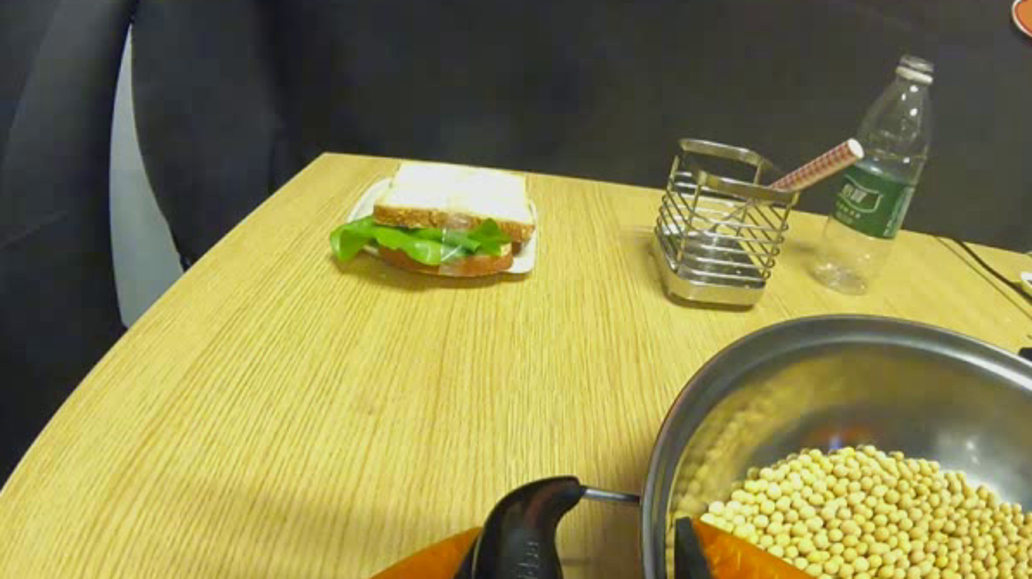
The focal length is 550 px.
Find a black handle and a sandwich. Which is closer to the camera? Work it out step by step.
Black handle: at (514, 557), depth ~ 10.7 cm
Sandwich: at (452, 211), depth ~ 32.4 cm
Depths: 10.7 < 32.4
Answer: black handle
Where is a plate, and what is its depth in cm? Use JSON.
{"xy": [529, 251], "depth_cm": 36.9}
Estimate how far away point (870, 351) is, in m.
0.220
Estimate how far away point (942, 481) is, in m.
0.207
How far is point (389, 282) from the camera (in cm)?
32.1
